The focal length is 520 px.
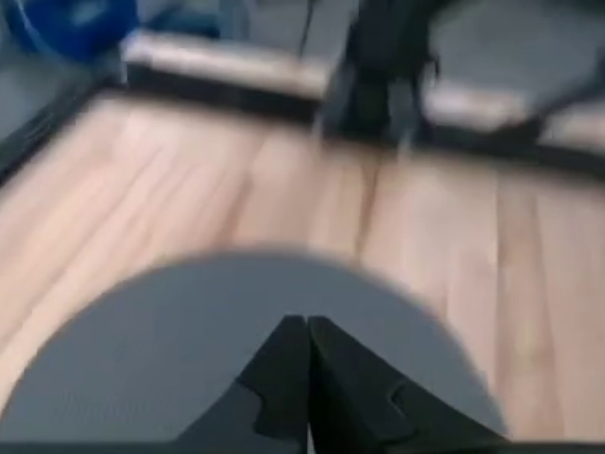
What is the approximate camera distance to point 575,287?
0.516 metres

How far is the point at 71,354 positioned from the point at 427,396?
0.398 metres

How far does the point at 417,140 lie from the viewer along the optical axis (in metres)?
0.661

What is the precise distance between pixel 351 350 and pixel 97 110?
0.683 m

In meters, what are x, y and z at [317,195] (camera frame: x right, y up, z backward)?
(0.016, 0.034, -0.587)

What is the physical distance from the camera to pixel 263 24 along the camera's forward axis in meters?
3.203

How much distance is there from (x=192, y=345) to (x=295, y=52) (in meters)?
2.755

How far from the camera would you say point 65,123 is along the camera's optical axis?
652 millimetres

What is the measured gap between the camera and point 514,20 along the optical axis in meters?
3.467

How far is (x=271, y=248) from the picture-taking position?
519 mm

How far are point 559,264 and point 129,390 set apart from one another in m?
0.426

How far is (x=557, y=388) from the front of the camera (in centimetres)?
42.8

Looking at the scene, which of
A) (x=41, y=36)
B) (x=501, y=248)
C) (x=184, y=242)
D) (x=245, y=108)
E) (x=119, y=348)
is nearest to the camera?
(x=119, y=348)

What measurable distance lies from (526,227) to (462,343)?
0.618 ft

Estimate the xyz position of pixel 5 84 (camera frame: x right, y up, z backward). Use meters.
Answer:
(-1.506, 0.723, -2.549)

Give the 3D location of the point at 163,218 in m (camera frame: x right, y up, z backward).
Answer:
(-0.146, 0.009, -0.537)

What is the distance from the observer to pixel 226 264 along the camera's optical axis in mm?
494

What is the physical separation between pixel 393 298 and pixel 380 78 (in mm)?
278

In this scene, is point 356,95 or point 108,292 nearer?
point 108,292

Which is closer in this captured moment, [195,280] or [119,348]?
[119,348]

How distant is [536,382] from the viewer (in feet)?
1.415

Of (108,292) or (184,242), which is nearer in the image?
(108,292)

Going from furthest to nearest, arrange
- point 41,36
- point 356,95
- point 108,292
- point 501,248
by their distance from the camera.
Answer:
point 41,36 > point 356,95 > point 501,248 > point 108,292
